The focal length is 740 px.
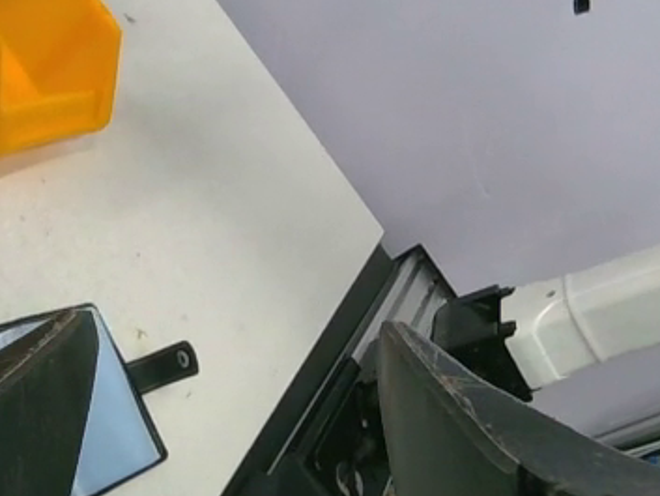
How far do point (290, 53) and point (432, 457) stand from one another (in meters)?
0.77

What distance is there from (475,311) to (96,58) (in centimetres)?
31.8

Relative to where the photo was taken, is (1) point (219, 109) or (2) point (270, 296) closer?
(2) point (270, 296)

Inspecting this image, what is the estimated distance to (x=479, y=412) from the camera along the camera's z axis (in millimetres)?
96

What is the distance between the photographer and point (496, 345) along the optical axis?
51.8cm

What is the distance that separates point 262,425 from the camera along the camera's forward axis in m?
0.51

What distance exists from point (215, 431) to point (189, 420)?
0.02 meters

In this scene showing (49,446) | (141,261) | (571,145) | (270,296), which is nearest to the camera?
(49,446)

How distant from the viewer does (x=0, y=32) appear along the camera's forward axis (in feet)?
1.57

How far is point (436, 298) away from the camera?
2.841 ft

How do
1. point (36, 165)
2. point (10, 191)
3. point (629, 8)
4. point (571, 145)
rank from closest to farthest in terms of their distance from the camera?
point (10, 191)
point (36, 165)
point (629, 8)
point (571, 145)

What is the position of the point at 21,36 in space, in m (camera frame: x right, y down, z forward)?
(-0.207, -0.142, 0.475)

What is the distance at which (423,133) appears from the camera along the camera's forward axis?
82.4 cm

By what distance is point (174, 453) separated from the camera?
0.43 m

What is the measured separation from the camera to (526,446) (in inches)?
3.35

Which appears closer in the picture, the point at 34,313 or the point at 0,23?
the point at 34,313

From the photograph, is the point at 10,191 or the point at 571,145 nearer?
the point at 10,191

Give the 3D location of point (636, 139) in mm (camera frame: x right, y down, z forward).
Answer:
(303, -108, 761)

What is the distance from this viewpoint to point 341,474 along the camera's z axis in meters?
0.54

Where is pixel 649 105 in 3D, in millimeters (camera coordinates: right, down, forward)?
(310, -139, 747)

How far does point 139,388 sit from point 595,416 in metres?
0.63

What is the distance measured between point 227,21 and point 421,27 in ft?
0.68

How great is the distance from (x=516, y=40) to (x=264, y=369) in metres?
0.44
